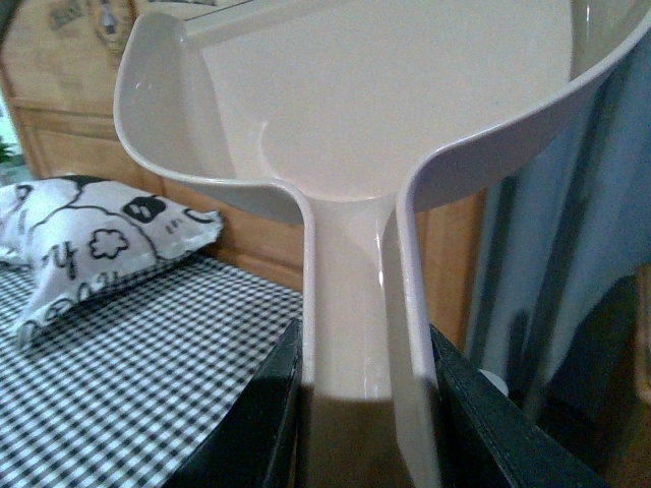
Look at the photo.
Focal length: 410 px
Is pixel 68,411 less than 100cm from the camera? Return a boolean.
True
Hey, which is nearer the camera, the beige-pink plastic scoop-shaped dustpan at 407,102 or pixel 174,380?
The beige-pink plastic scoop-shaped dustpan at 407,102.
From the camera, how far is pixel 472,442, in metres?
~0.070m.
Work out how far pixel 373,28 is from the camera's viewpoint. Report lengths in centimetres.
~20.7cm.
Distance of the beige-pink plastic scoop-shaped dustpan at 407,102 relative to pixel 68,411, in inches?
~22.8in.
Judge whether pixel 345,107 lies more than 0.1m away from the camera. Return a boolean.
True
